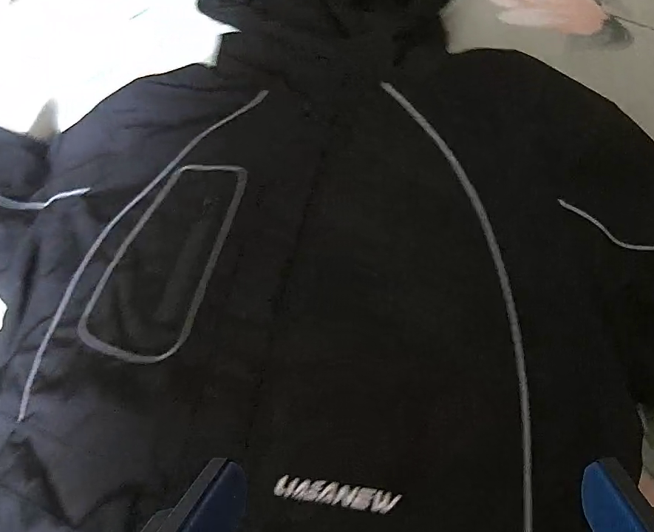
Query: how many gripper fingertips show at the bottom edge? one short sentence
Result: Two gripper fingertips are visible.
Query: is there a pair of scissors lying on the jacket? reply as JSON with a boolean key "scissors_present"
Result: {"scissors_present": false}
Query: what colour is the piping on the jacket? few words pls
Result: Light grey
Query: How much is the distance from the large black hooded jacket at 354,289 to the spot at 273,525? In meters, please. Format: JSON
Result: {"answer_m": 0.137}
